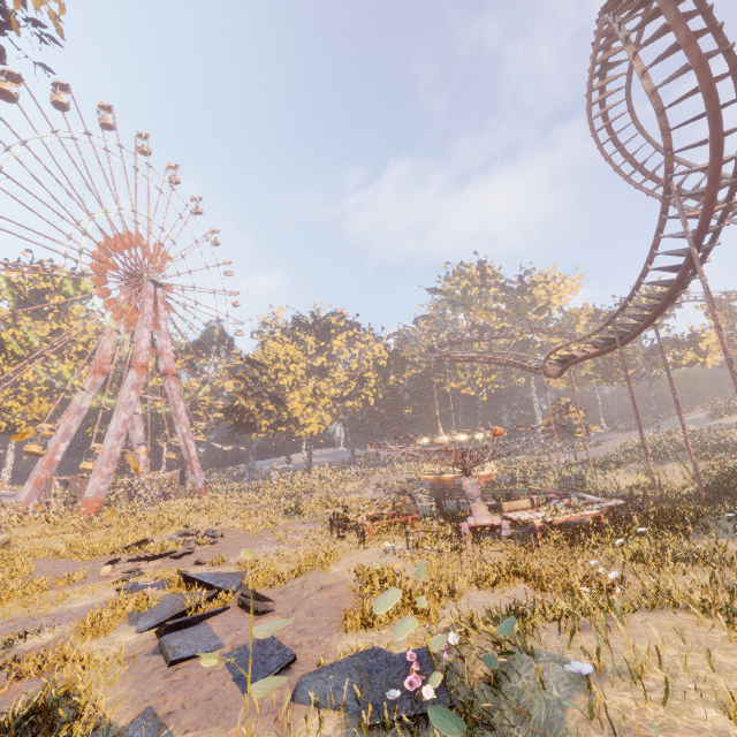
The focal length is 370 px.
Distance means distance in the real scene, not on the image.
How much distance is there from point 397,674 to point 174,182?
67036mm

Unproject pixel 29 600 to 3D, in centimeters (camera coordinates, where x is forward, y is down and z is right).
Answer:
(1093, 688, -1006)

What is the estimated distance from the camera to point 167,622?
8375mm

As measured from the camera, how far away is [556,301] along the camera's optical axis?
2717 inches

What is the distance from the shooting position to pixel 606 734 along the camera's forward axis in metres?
3.18

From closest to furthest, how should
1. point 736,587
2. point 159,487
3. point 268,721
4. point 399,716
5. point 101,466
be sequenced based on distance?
point 399,716 < point 268,721 < point 736,587 < point 101,466 < point 159,487

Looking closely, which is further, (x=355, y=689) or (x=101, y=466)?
(x=101, y=466)

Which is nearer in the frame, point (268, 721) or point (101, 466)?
point (268, 721)

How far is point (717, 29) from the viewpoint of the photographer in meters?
12.4

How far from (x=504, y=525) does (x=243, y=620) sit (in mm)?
9327

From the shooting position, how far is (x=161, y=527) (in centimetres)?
2361

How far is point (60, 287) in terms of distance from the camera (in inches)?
2427

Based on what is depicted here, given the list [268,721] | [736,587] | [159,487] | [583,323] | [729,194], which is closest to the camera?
[268,721]

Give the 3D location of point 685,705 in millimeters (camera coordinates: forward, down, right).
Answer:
(3520, 3217, 3030)

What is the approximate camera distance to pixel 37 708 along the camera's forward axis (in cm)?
550

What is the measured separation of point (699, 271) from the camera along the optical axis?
1298 cm

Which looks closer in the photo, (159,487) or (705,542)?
(705,542)

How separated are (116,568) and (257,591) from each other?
818 centimetres

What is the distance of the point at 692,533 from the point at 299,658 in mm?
10866

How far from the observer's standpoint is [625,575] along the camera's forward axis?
346 inches

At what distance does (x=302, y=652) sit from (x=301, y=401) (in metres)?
41.8

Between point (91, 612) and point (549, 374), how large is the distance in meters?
31.2

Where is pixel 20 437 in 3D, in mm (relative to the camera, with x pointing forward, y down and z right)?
(5223, 971, -4937)
